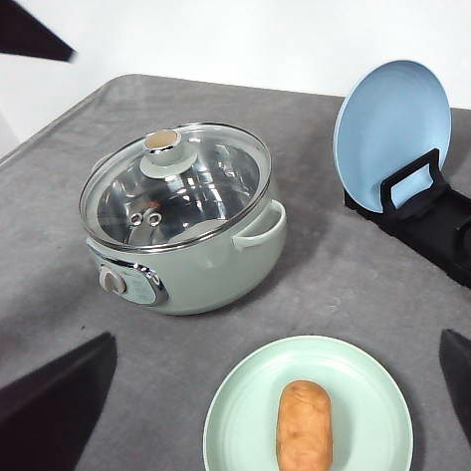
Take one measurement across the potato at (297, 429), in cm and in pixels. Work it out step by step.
Physical size: about 5.0 cm
Edge pixels: (277, 429), (332, 429)
Size in pixels = 332 - 277 = 55 px
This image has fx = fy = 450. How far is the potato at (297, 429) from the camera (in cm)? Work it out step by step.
Distance from the camera = focal length * physical size / size in pixels = 450 * 5.0 / 55 = 40.9 cm
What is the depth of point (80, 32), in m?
1.11
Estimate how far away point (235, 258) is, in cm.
51.0
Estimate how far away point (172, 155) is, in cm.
51.7
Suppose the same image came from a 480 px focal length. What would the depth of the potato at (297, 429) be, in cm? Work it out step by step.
Distance from the camera = focal length * physical size / size in pixels = 480 * 5.0 / 55 = 43.6 cm
